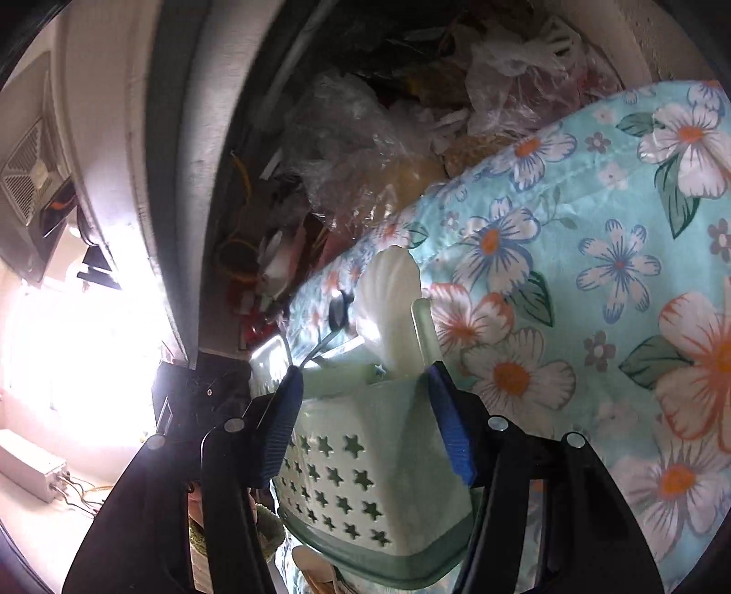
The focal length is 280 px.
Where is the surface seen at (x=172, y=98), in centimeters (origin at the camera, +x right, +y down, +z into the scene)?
(-10.8, -11.5, 9.9)

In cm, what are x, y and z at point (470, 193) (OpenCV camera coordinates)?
(7.7, -7.7, 18.0)

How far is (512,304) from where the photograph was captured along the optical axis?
137 mm

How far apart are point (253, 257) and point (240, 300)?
20.8 cm

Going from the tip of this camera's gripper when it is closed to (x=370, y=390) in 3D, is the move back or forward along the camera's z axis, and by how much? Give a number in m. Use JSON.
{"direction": "back", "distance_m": 0.023}

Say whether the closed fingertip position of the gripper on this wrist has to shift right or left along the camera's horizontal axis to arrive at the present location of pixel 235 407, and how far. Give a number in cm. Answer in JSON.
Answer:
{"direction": "left", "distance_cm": 10.3}

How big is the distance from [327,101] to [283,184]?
44.0 centimetres

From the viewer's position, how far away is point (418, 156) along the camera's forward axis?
0.310 metres

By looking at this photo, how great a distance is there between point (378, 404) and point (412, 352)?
37mm

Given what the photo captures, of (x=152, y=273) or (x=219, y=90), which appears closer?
(x=219, y=90)

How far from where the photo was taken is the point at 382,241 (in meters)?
0.273

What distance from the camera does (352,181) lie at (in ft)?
1.208

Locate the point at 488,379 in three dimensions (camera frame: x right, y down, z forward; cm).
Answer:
(6.6, 4.1, 13.3)

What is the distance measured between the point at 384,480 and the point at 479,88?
0.350 metres

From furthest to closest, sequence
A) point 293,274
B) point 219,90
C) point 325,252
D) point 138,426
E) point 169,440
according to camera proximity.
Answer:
point 138,426
point 293,274
point 325,252
point 219,90
point 169,440

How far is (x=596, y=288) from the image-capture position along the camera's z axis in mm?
95

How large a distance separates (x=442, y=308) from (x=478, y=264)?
0.038 meters

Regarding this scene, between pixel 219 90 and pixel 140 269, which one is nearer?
pixel 219 90

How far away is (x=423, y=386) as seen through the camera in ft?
0.381

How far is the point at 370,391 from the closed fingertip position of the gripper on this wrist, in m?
0.023

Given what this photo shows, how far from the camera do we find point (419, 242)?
220mm

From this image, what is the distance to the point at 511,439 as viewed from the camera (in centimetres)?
6.6

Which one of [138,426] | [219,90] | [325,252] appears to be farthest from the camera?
[138,426]

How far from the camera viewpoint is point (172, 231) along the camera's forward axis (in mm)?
235

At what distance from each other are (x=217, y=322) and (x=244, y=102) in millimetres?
1093

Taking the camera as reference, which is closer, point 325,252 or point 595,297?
point 595,297

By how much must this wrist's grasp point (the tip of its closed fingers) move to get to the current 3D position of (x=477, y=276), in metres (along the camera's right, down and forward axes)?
(0.070, -0.052, 0.034)
